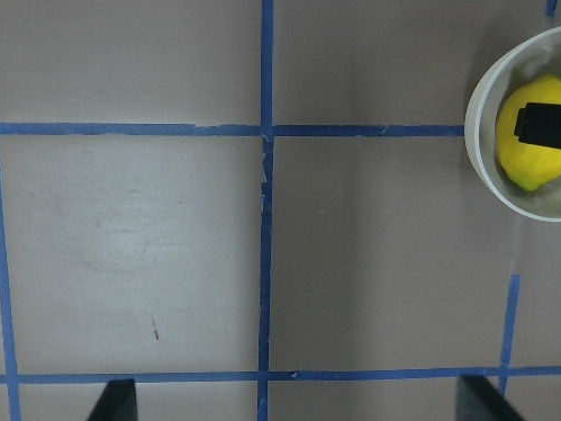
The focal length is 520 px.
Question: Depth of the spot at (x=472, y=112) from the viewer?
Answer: 41.7 cm

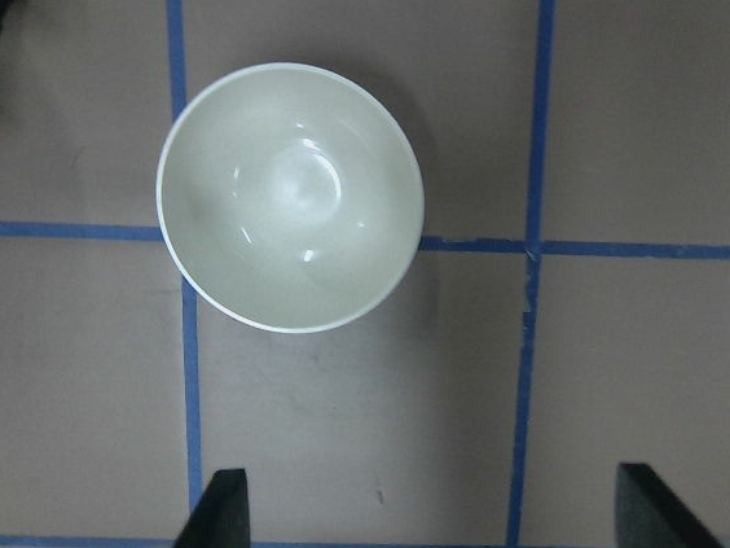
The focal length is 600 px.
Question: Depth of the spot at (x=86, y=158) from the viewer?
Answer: 40.0 cm

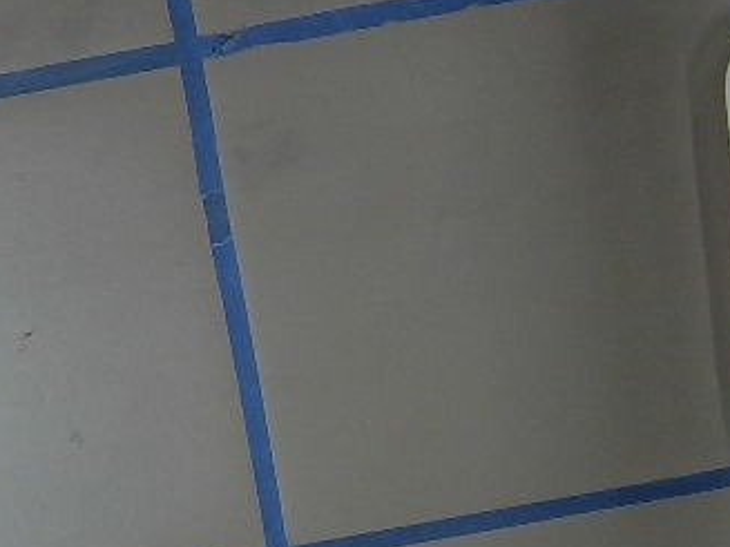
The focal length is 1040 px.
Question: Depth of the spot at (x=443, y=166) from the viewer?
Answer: 46.2 cm

